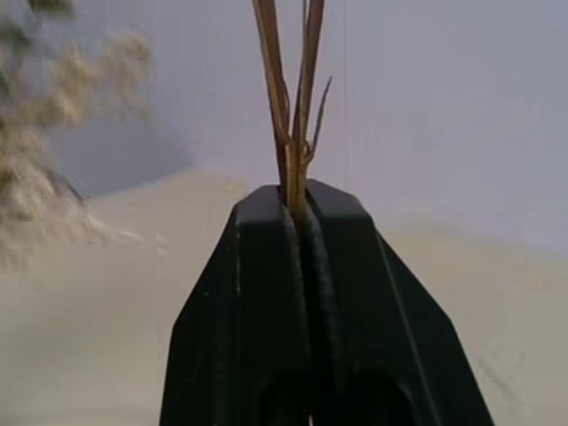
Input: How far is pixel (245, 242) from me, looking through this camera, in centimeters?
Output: ~7.4 centimeters
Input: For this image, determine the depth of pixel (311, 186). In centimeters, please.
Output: ~8.8 centimeters
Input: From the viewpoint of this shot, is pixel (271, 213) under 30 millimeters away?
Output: no
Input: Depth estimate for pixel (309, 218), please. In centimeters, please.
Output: ~7.9 centimeters
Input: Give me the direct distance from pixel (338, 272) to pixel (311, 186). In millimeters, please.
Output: ~22 millimeters
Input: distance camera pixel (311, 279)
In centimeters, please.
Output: ~7.1 centimeters
